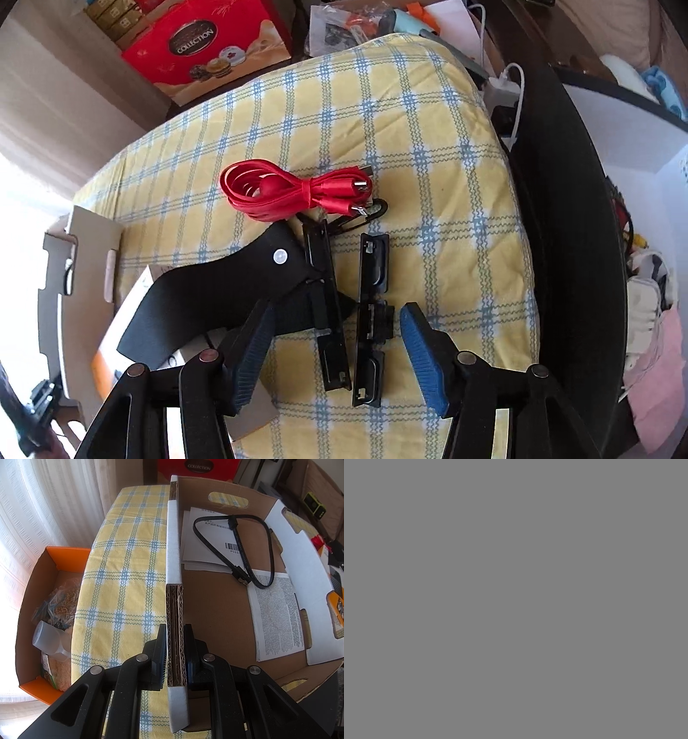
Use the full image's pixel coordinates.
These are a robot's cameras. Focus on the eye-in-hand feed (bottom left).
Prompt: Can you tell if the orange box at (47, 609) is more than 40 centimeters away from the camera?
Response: No.

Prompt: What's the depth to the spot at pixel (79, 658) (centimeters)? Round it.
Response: About 12 centimeters.

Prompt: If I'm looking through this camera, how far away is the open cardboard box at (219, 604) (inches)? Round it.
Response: About 6 inches.

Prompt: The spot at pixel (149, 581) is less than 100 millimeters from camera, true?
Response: No.

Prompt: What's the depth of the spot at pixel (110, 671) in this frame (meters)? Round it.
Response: About 0.07 meters.

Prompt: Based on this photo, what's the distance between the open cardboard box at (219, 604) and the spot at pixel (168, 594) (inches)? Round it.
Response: About 3 inches.

